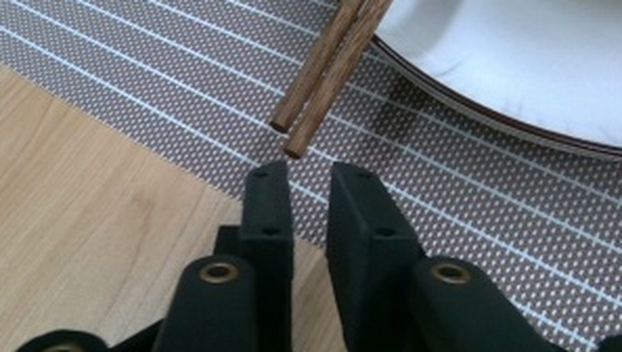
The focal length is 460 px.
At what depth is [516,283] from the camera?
0.121 metres

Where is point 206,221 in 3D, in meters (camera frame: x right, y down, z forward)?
(-0.032, 0.013, 0.134)

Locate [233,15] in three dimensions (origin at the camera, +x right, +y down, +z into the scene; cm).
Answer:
(-2.8, -5.8, 16.3)

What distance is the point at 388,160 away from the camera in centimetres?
13.7

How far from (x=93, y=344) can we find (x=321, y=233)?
79 mm

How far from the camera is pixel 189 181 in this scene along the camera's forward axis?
0.457 ft

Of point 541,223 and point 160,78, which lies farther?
point 160,78

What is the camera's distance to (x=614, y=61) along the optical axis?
5.32 inches

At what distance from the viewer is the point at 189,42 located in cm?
16.0

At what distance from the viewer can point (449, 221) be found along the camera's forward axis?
0.421 ft

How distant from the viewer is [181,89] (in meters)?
0.153

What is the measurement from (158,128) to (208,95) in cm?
2.0

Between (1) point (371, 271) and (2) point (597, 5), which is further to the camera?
(2) point (597, 5)

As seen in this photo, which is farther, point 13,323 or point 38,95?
point 38,95

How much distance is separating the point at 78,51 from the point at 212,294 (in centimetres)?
13.9

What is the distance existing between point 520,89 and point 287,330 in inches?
3.76

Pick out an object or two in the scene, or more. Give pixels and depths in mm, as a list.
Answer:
- striped placemat (137, 70): 158 mm

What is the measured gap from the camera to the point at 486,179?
0.434 ft
